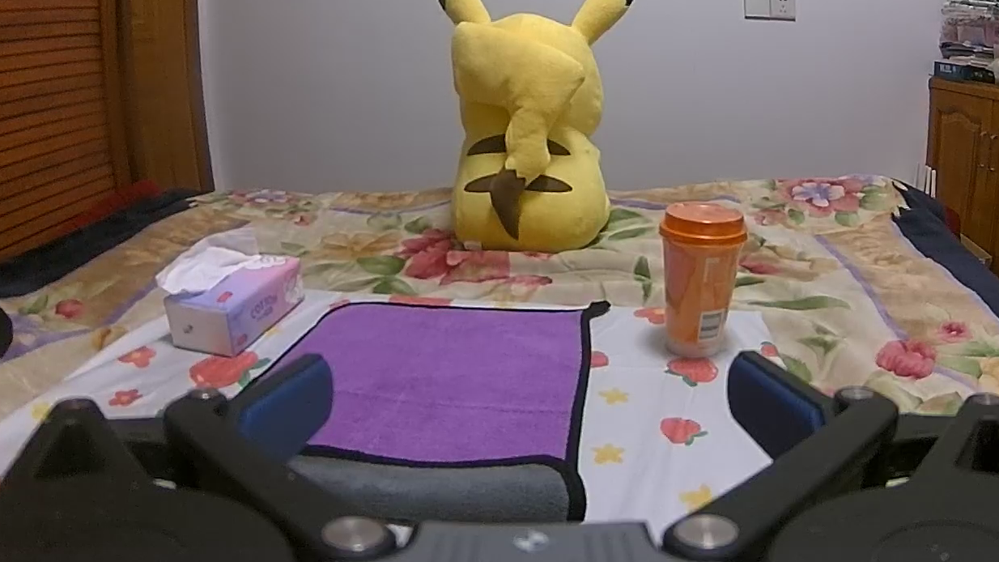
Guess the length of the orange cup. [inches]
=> ~5.6in
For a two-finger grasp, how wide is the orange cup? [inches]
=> ~2.5in
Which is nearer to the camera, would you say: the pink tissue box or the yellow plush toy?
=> the pink tissue box
